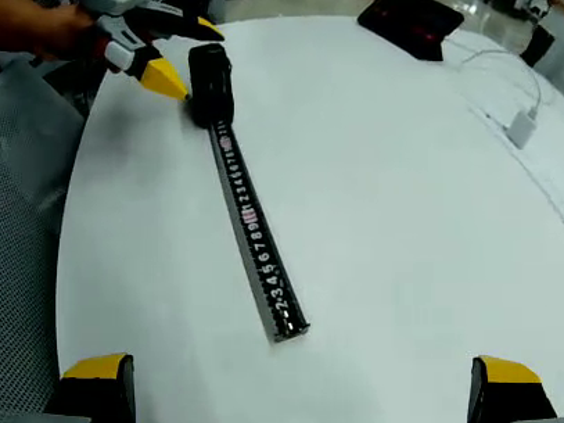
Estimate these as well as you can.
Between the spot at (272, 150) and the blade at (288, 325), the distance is 180 mm.
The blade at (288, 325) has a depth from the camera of 188 mm.
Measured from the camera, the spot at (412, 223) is 248 mm away.
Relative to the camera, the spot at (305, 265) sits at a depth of 227 mm.
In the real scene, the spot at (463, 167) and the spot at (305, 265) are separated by 220 mm, point to point.
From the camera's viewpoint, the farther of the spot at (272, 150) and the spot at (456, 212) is the spot at (272, 150).
